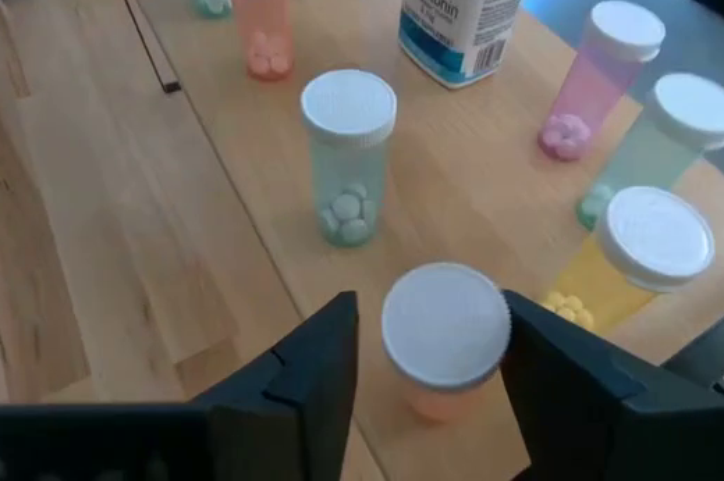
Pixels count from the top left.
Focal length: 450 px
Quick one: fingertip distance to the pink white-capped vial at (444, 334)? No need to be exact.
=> 2 cm
